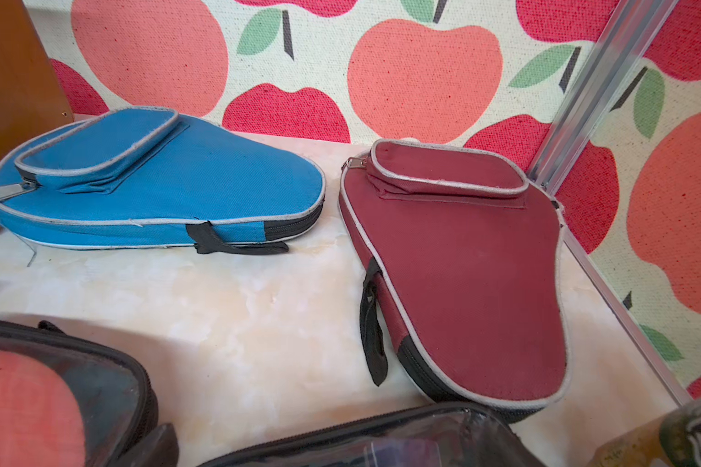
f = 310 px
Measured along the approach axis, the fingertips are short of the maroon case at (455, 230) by 170 mm.
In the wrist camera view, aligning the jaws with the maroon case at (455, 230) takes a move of 102 mm to the right and 2 mm up.
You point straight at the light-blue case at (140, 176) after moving 151 mm to the left and 37 mm up.
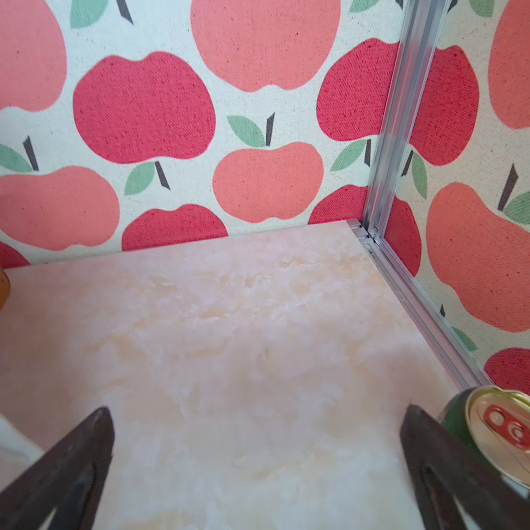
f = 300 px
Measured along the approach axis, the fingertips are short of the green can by 52 mm.
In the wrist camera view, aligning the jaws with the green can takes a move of 150 mm to the right and 75 mm down.
